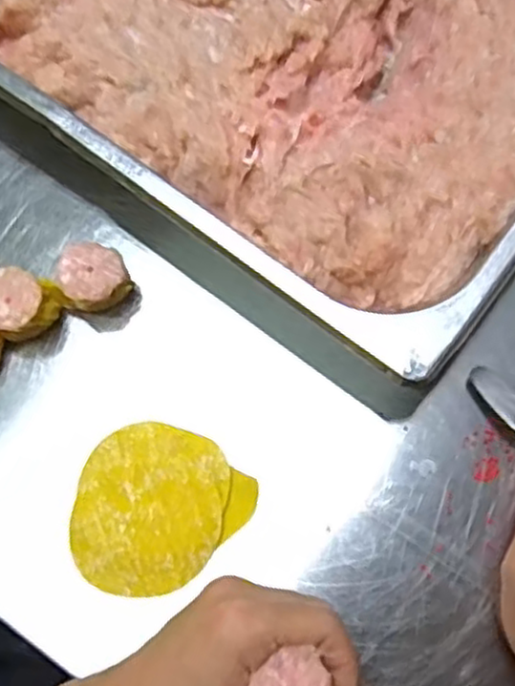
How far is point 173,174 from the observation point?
422mm

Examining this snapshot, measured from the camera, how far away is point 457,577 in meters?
0.385

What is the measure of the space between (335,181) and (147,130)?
111mm

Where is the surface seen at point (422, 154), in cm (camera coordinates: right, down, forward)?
(9.2, -10.3, 40.5)

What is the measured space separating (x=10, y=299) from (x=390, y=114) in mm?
256

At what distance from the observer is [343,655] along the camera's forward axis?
13.04 inches

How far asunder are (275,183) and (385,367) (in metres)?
0.121

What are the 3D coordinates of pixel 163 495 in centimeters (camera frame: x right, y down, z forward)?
(-5.1, 8.6, 40.4)

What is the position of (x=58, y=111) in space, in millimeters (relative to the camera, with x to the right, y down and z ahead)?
(-106, -124, 407)

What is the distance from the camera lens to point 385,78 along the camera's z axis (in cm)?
48.2

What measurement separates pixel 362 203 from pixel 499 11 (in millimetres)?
150

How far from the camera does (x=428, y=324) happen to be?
0.367 meters

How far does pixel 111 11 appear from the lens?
45.3 centimetres

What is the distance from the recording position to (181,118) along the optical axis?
1.366ft

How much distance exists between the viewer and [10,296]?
1.383ft

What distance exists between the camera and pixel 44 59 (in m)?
0.448
